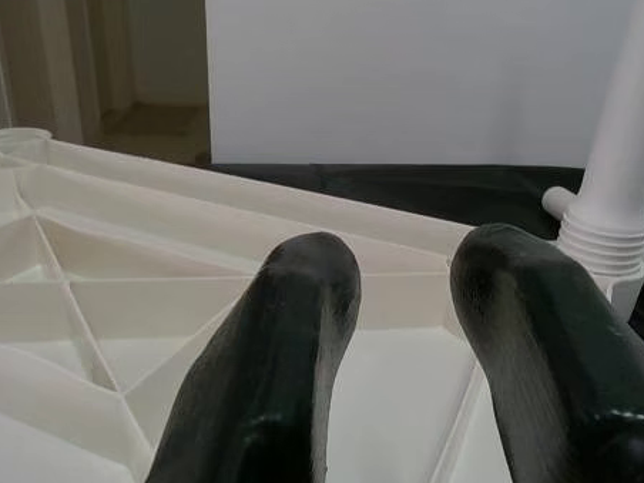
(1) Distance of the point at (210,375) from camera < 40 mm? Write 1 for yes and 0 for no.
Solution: 0
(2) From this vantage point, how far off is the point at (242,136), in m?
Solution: 0.570 m
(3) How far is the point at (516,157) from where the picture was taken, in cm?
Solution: 58.7 cm
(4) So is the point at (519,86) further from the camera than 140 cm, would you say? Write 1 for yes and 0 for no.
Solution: 0
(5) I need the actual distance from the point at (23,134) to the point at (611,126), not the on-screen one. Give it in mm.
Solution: 384 mm
